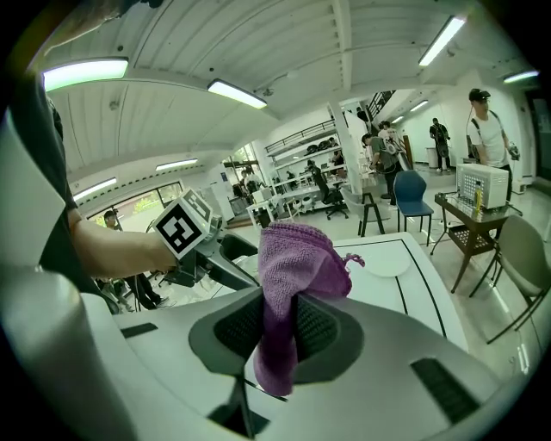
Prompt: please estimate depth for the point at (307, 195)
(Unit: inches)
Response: about 151 in

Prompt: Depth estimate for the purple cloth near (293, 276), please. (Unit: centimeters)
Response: about 9 cm

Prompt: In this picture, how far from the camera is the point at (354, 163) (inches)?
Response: about 114 in

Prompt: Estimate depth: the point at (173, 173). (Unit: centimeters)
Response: about 428 cm

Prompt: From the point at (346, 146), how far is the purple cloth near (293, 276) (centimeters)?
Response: about 382 cm

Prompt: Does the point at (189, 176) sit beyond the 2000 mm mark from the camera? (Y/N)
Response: Y

